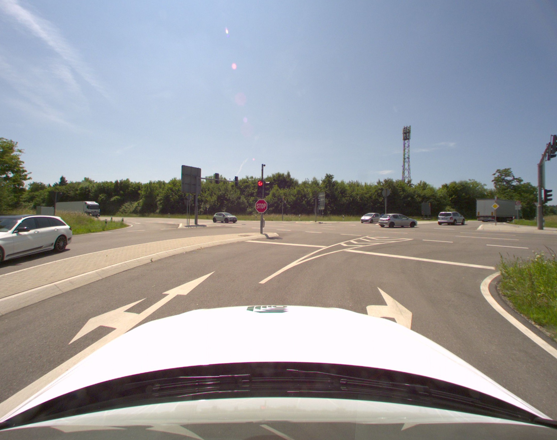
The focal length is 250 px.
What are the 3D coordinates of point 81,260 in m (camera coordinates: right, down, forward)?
(-5.86, 1.17, 7.00)

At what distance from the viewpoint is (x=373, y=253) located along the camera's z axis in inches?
392

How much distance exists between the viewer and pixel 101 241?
1251cm

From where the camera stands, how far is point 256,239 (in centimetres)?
1422

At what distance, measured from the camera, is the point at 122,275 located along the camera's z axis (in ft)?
19.3

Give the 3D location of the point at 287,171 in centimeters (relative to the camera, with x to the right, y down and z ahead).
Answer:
(226, -1376, 7058)

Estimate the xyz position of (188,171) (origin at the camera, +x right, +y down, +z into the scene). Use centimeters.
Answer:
(-1032, -548, 2752)

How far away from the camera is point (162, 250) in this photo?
29.0 ft

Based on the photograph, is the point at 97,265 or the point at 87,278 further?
the point at 97,265

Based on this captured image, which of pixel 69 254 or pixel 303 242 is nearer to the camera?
pixel 69 254

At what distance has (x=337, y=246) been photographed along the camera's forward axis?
1191 cm

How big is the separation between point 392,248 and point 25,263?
13746mm

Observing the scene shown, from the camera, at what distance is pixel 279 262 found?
7.60 m

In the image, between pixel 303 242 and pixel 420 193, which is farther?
pixel 420 193

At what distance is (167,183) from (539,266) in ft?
243

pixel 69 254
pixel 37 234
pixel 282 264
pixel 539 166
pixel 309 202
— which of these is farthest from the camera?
pixel 309 202

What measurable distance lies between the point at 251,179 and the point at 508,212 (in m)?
56.0

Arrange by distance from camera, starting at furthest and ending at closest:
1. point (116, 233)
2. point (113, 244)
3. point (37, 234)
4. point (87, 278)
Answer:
1. point (116, 233)
2. point (113, 244)
3. point (37, 234)
4. point (87, 278)

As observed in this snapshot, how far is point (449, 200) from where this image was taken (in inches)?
2992

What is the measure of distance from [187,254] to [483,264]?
9.77m

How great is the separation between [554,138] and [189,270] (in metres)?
23.5

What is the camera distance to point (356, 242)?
45.2 feet

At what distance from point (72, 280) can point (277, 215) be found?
43.7 metres
